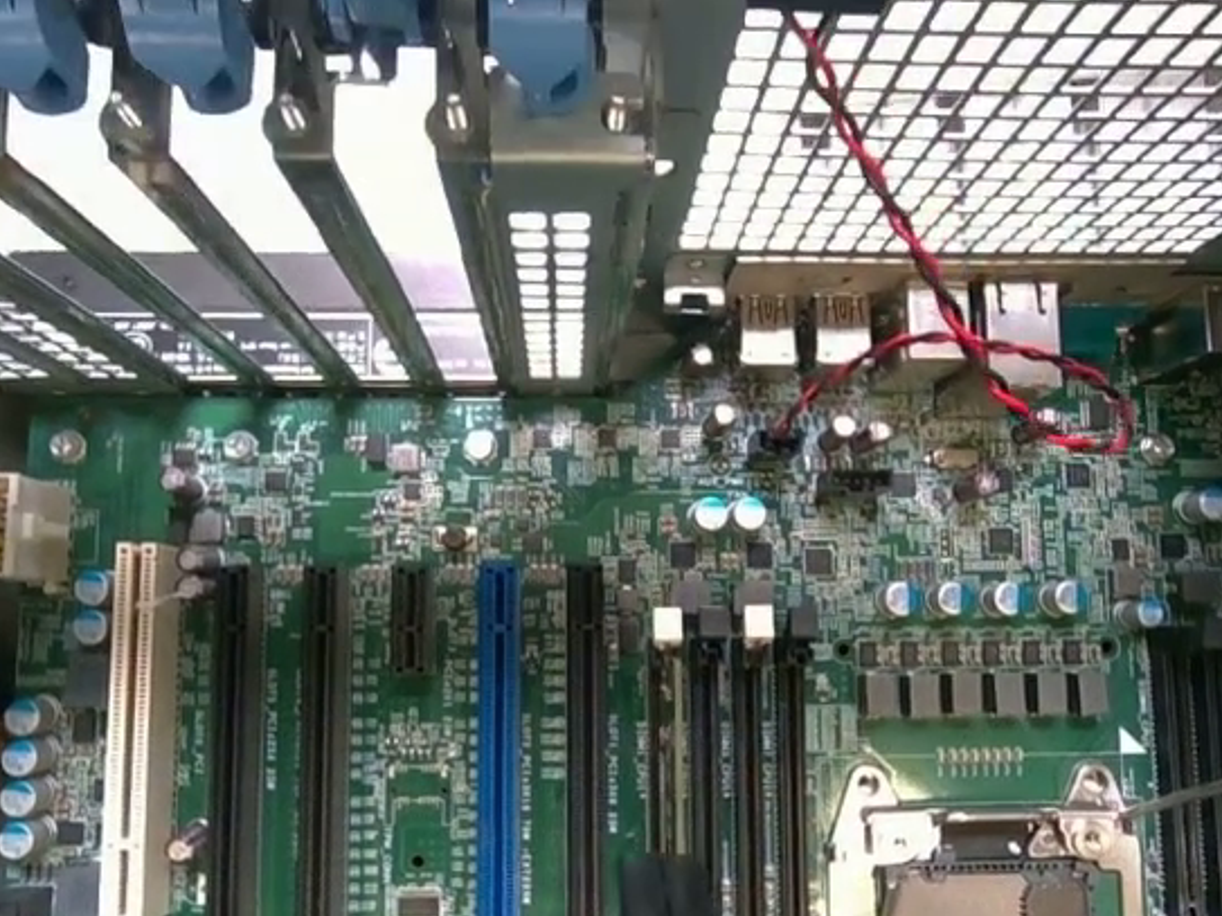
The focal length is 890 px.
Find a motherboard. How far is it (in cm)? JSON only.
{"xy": [383, 667], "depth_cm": 21.4}
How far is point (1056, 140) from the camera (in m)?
0.14
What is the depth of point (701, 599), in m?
0.21
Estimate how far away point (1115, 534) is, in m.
0.22
